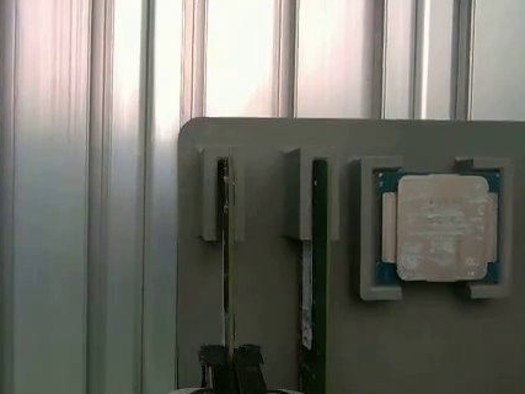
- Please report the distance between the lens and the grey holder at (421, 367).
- About 209 millimetres
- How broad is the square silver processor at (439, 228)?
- About 40 millimetres
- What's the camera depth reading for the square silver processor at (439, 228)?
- About 195 millimetres
